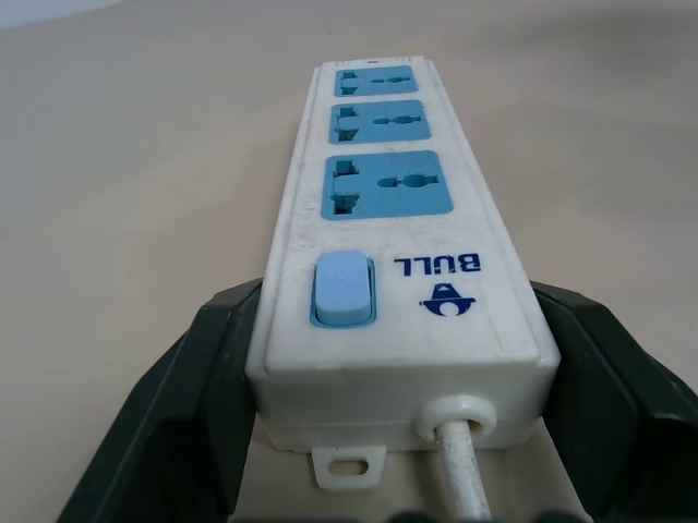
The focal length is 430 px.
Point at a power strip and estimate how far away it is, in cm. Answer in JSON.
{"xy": [400, 326], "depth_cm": 7.7}
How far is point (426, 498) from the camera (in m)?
0.088
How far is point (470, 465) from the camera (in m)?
0.072
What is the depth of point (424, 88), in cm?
15.8
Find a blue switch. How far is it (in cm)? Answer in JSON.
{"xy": [343, 300], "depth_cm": 7.7}
